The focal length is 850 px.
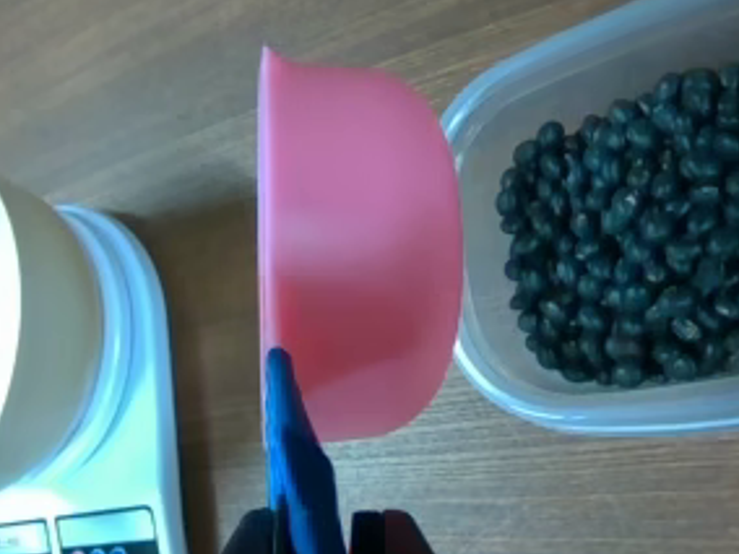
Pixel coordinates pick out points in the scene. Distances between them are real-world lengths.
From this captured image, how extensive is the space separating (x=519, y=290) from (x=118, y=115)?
0.277 meters

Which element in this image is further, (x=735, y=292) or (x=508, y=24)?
(x=508, y=24)

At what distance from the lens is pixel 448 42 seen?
36.2cm

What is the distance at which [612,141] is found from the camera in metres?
0.273

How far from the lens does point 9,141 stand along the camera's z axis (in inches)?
20.22

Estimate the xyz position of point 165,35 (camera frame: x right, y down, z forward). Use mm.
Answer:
(-112, -133, 453)

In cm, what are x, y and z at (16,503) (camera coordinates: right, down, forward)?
(-18.1, 11.6, 42.9)

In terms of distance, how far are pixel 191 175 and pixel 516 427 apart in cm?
21.1

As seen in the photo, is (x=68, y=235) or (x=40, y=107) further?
(x=40, y=107)

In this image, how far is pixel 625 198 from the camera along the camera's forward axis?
0.847 ft

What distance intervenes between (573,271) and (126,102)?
29.2 cm

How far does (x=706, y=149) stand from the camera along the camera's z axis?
248 millimetres

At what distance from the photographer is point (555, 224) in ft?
0.923

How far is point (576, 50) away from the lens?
0.253 metres

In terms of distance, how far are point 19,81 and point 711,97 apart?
421mm

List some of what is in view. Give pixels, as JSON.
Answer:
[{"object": "scoop", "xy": [357, 245]}]

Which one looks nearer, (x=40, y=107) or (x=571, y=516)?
(x=571, y=516)

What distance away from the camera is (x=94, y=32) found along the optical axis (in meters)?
0.484
